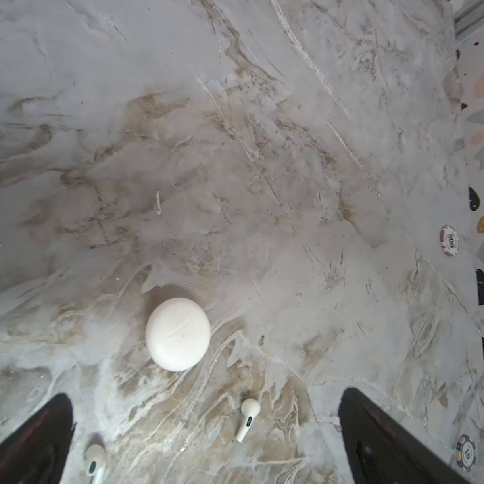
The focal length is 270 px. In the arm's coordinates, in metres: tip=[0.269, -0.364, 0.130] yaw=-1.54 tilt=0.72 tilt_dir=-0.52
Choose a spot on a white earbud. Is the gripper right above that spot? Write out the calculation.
White earbud: pixel (251, 407)
Where the gripper would land: (133, 349)
Offset right in the picture ≈ 0.094 m
Offset up in the picture ≈ -0.049 m
Picture right, in the arm's axes = (cos(yaw), sin(yaw)) = (cos(-1.54), sin(-1.54)) = (0.031, -1.000)
Picture up, in the arm's axes = (-sin(yaw), cos(yaw)) = (1.000, 0.031)
Move = offset right · picture right + offset up · picture up = 0.094 · (0.031, -1.000) + (-0.049) · (1.000, 0.031) = (-0.046, -0.096) m
New position = tip + move = (0.269, -0.364) + (-0.046, -0.096) = (0.223, -0.460) m
Length of the move = √((-0.046)² + (-0.096)²) = 0.106 m
Lined up (within 0.02 m)? 0.106 ≥ 0.02, so no
